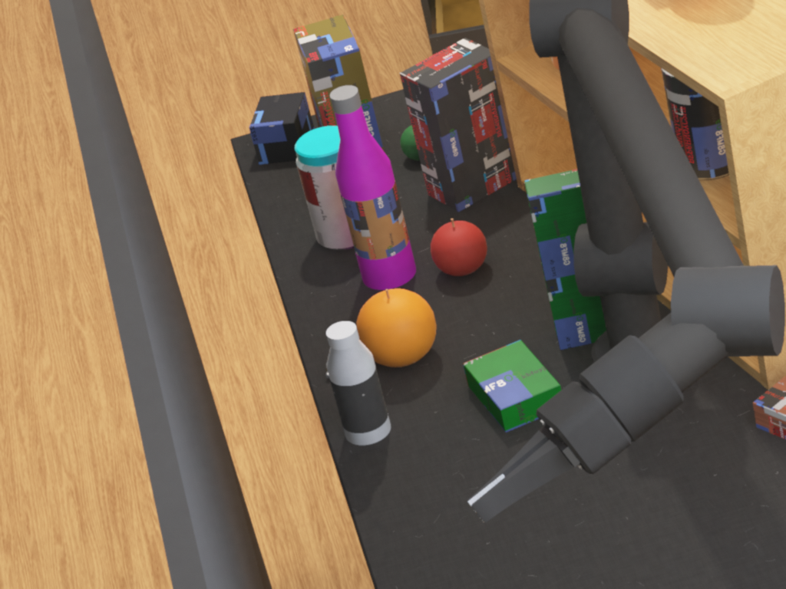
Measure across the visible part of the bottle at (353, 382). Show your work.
Physical size ≈ 4.7 cm
Edges: (332, 389), (378, 376)
Apparent size = √((378 - 332)² + (389 - 376)²) = 48 px
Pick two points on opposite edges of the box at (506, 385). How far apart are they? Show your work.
Physical size ≈ 7.1 cm
Edges: (483, 405), (538, 360)
Apparent size = √((538 - 483)² + (405 - 360)²) = 71 px
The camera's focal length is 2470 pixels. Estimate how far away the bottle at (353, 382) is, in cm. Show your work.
Depth = focal length · physical size / apparent size = 2470 · 4.7 / 48 = 241.9 cm
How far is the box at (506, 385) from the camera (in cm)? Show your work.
Depth = focal length · physical size / apparent size = 2470 · 7.1 / 71 = 247.0 cm
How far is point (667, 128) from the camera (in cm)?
208.0
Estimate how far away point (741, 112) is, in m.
2.226
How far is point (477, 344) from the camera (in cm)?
255.6
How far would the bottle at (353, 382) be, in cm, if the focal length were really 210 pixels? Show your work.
Depth = focal length · physical size / apparent size = 210 · 4.7 / 48 = 20.6 cm
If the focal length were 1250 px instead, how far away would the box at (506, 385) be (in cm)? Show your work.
Depth = focal length · physical size / apparent size = 1250 · 7.1 / 71 = 125.0 cm
